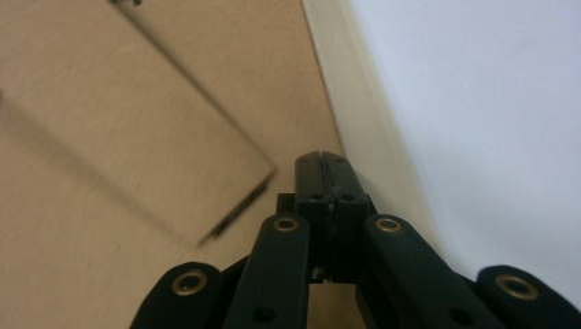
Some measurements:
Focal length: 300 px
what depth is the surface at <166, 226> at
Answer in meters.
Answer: 0.114 m.
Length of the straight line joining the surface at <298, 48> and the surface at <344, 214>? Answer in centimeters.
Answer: It comes to 11.2 cm.
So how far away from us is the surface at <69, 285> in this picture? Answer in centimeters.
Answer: Its depth is about 10.5 cm.
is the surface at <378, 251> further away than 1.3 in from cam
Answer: yes
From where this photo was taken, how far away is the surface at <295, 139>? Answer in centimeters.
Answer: About 13.1 cm from the camera.
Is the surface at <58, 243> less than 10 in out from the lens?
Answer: yes
